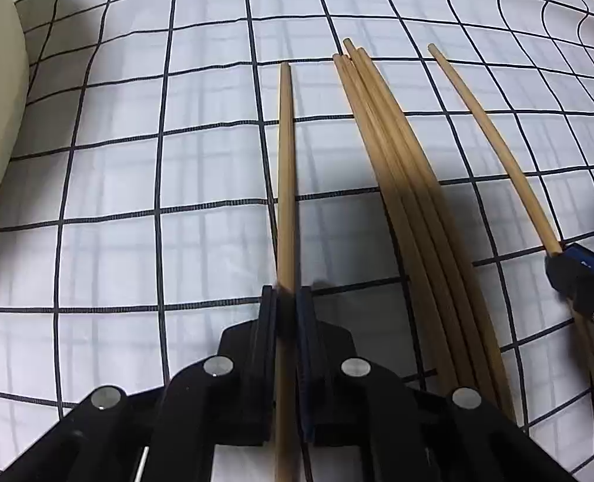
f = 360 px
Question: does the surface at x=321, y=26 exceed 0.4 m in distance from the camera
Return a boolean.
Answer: false

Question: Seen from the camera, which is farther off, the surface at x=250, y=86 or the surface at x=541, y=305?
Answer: surface at x=250, y=86

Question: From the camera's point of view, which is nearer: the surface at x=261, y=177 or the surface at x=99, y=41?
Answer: surface at x=261, y=177

